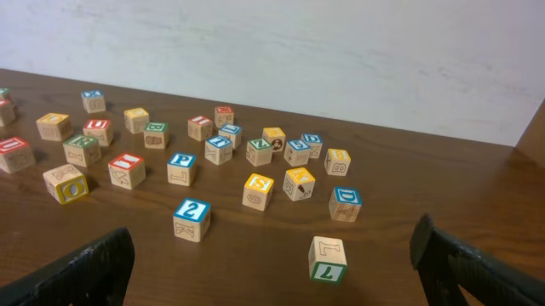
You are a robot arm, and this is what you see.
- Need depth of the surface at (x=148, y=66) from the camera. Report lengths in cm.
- 58.3 centimeters.
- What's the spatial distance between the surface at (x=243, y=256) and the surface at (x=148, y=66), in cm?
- 47.5 centimeters.
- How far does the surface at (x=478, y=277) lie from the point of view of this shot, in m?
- 0.068 meters.
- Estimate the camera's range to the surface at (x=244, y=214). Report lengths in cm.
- 33.6 centimeters.
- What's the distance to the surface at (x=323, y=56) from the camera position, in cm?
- 55.5 centimeters.
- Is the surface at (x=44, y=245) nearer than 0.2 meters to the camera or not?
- No.
